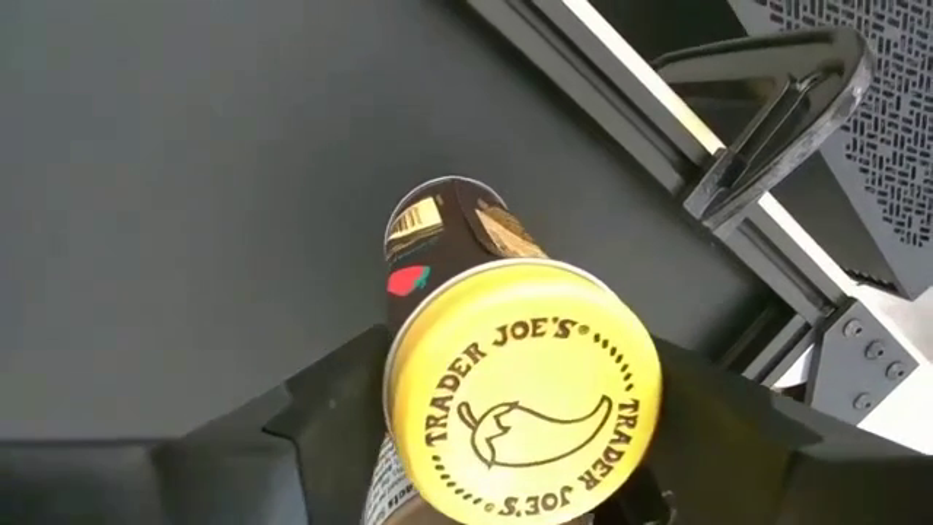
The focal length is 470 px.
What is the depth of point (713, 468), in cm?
7.3
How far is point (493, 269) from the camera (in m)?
0.084
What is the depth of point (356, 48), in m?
0.153
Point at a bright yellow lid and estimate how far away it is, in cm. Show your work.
Location: (522, 378)
Endpoints: (388, 394), (660, 388)
Apparent span = sqrt((660 - 388)**2 + (394 - 388)**2) = 272 px
True span ~ 4.9 cm
Depth = focal length * true span / apparent span = 470 * 4.9 / 272 = 8.5 cm
